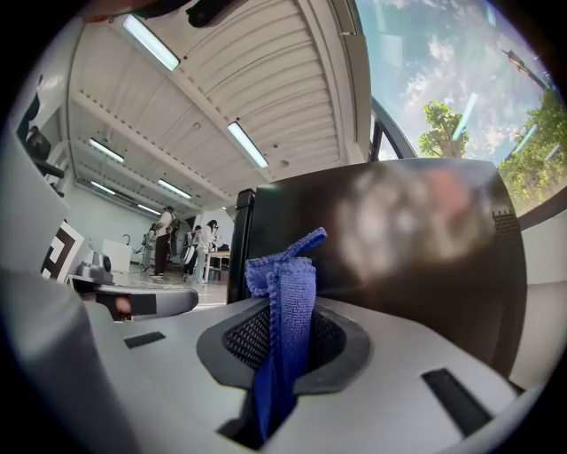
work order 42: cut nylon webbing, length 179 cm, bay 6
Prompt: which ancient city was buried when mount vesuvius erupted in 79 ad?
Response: pompeii was buried by the eruption of mount vesuvius.

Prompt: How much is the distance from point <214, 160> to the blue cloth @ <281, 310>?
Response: 3.99 m

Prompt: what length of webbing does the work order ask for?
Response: the work order asks for 179 cm of webbing.

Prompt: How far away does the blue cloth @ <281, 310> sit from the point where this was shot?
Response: 0.08 m

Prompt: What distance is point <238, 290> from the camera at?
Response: 0.13 m

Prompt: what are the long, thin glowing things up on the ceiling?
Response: tube lights

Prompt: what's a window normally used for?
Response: it lets in daylight and lets people see outside.

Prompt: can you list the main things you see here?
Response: blue strap, black panel, people, ceiling lights, window, trees

